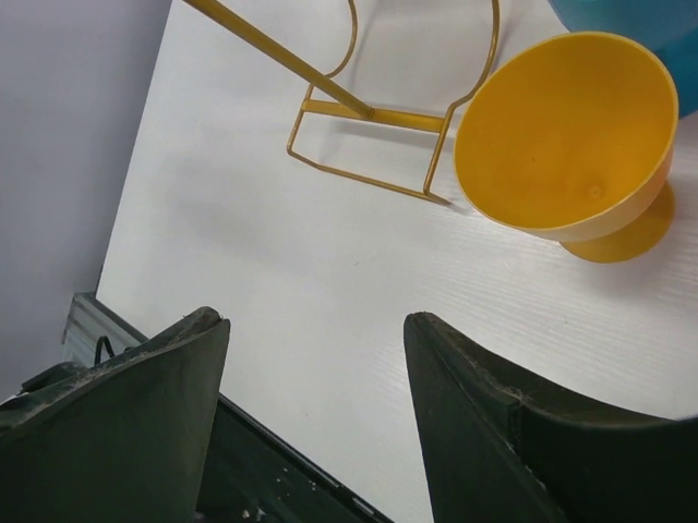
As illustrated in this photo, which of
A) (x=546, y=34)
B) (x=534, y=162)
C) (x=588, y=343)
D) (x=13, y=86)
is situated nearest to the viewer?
(x=534, y=162)

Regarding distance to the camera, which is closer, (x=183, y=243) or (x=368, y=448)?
(x=368, y=448)

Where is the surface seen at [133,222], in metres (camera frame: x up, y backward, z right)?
(0.057, -0.677, -0.319)

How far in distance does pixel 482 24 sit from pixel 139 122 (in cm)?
57.6

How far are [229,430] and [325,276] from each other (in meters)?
0.210

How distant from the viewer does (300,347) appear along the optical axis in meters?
0.472

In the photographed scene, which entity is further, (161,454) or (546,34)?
(546,34)

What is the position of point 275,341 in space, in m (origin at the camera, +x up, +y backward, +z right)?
(-0.084, -0.492, -0.078)

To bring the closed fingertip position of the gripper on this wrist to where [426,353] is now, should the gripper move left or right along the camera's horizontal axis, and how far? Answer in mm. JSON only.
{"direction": "right", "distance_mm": 31}

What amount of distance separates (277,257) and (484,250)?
0.223 m

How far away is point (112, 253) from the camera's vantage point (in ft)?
2.312

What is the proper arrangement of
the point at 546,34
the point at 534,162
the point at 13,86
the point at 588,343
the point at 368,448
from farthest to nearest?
the point at 13,86, the point at 368,448, the point at 546,34, the point at 588,343, the point at 534,162

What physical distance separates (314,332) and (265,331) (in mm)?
67

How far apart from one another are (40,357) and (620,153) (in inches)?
32.63

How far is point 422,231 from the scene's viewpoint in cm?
40.9

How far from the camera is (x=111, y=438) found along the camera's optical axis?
0.069 metres

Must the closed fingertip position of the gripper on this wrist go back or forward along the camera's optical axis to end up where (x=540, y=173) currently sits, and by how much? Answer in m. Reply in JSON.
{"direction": "forward", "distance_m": 0.123}

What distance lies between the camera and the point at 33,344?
2.349ft

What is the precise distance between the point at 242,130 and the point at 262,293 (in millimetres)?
202

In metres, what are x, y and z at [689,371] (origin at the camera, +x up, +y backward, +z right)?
(-0.067, -0.297, 0.208)

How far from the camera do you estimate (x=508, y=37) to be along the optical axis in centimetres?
38.3

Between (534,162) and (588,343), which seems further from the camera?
(588,343)

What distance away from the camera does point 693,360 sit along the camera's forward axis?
0.296 metres

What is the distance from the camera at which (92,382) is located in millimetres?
80

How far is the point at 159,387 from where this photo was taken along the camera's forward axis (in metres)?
0.089

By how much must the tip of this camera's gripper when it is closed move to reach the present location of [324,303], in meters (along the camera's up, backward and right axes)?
(-0.023, -0.312, -0.013)

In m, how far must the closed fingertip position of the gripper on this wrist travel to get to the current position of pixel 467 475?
0.071
